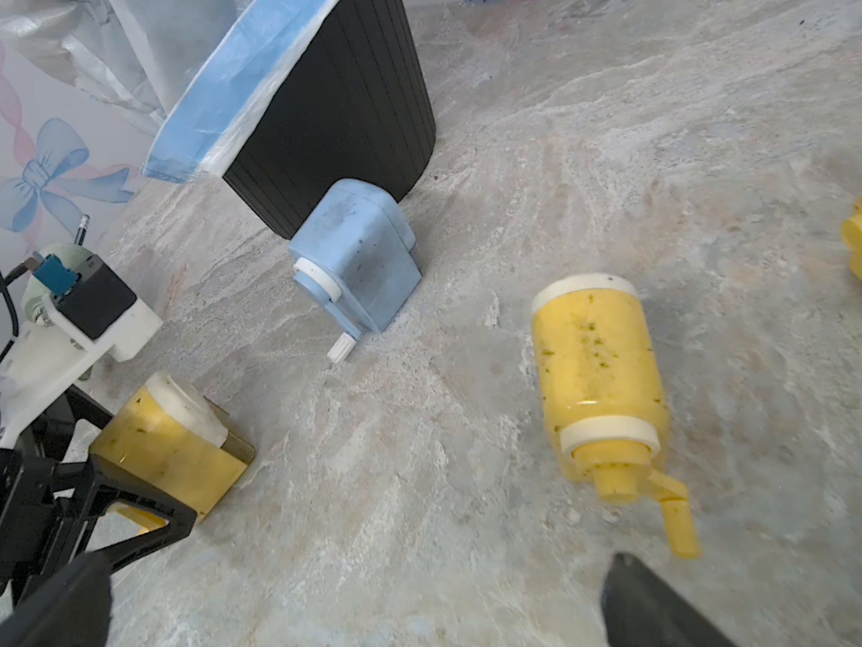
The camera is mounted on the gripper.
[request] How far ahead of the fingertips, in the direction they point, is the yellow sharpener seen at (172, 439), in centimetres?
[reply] 17.1 centimetres.
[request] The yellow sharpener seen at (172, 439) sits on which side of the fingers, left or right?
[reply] Left.
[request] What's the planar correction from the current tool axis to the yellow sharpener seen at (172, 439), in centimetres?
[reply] Left: 11.7 centimetres / down: 12.2 centimetres.
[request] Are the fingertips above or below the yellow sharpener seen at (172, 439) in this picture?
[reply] Below.
